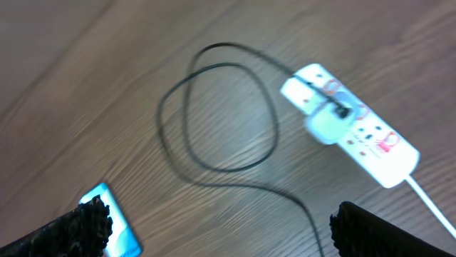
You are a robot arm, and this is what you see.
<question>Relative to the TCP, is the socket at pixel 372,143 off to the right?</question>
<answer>yes</answer>
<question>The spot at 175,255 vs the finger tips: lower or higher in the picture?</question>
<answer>lower</answer>
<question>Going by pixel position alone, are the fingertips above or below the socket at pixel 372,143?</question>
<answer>below</answer>
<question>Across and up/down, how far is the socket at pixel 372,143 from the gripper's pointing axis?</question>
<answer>203 mm right, 81 mm down</answer>
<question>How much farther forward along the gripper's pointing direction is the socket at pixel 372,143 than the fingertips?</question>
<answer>211 mm</answer>
